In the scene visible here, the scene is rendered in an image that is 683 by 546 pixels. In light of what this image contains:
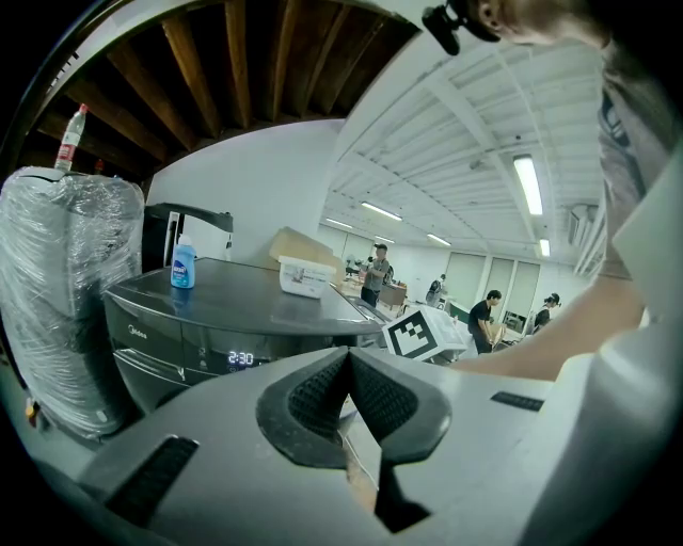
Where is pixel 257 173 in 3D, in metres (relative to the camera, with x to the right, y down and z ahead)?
(-0.801, -0.905, 1.256)

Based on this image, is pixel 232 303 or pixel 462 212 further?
pixel 462 212

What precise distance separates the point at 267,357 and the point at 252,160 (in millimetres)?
1673

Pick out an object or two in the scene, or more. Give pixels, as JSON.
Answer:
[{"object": "white ceiling", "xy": [448, 128]}]

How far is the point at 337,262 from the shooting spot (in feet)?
3.891

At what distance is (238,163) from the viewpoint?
1149 mm

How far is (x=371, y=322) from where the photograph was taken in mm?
373

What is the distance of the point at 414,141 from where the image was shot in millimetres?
1564

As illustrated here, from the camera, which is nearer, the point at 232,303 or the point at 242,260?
the point at 232,303

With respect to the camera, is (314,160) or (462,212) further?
(462,212)

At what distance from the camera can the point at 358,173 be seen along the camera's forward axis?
8.893ft

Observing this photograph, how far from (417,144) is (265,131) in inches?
68.56

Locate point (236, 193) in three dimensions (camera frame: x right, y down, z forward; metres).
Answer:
(-0.977, -0.701, 1.220)

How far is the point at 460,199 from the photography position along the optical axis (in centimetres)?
243.9

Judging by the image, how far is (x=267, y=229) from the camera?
1436mm

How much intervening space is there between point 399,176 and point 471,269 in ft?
12.922

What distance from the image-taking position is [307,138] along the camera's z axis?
1358 mm

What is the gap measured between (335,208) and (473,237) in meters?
4.053
